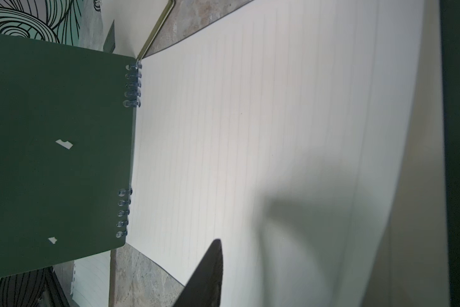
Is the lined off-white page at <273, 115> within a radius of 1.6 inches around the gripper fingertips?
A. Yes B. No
B
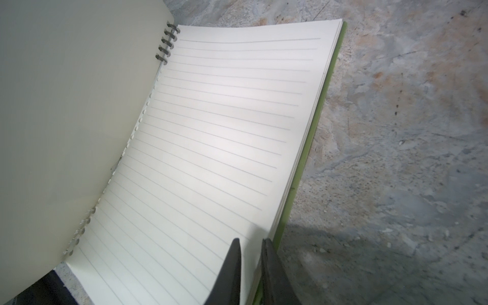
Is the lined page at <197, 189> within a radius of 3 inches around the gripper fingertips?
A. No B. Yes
B
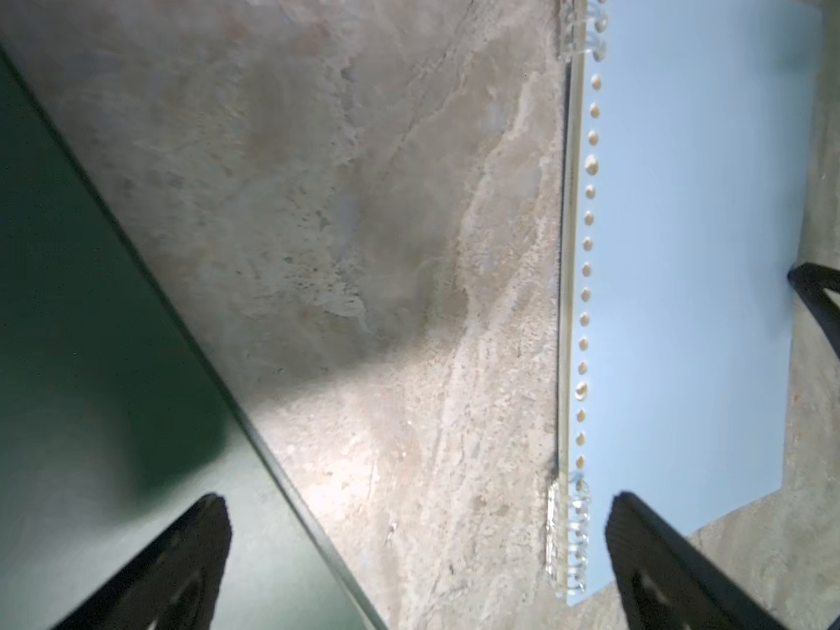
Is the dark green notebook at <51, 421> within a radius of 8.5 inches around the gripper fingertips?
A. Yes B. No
A
